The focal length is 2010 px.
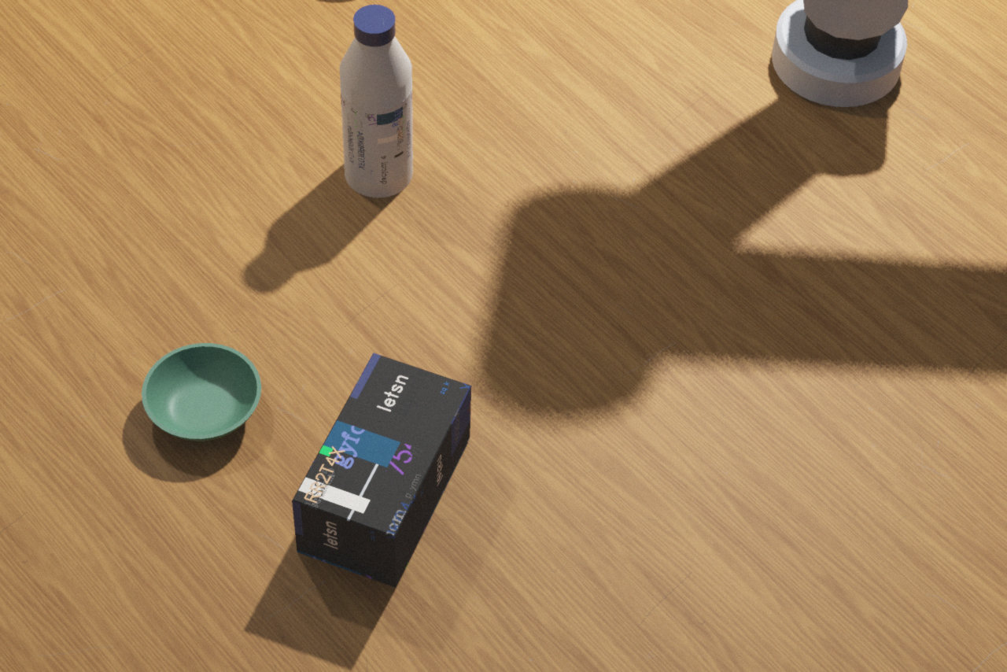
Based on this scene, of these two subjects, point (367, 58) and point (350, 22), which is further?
point (350, 22)

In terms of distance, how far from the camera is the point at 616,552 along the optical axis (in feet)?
4.457

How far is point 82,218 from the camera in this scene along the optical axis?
1.526 metres

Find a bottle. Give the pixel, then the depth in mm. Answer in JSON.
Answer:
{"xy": [377, 106], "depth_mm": 1469}

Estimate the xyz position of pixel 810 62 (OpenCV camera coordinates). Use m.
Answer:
(0.245, -0.218, 1.603)

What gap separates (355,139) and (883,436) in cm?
44.5

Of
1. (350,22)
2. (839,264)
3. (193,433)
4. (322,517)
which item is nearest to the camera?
(322,517)

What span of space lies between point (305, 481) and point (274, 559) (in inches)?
2.81

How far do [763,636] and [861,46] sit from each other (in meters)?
0.520

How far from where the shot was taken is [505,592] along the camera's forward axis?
133.7cm

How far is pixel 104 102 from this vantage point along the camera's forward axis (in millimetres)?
1601

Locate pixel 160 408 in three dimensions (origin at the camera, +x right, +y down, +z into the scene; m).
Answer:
(-0.240, 0.050, 1.409)

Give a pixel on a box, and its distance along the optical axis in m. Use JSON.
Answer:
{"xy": [382, 470], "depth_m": 1.316}

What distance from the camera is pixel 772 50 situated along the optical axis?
1651 millimetres

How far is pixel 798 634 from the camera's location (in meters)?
1.324

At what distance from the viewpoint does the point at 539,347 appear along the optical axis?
1.464m

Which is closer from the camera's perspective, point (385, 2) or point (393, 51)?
point (393, 51)

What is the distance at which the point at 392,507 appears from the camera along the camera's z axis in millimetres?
1299

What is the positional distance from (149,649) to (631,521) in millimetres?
333
